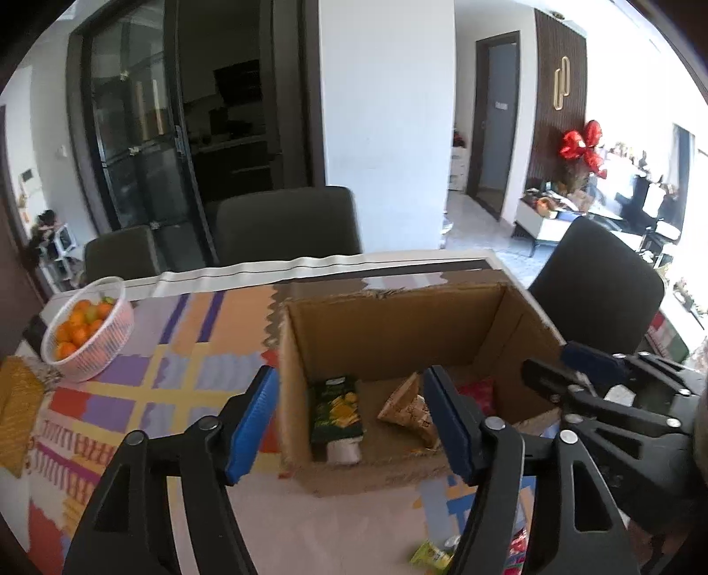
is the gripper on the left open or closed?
the gripper on the left is open.
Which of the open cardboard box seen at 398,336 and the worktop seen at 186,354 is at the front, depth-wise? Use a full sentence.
Between the open cardboard box seen at 398,336 and the worktop seen at 186,354, the one closer to the camera is the open cardboard box.
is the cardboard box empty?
no, there are a few packets inside it.
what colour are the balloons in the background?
the balloons are red.
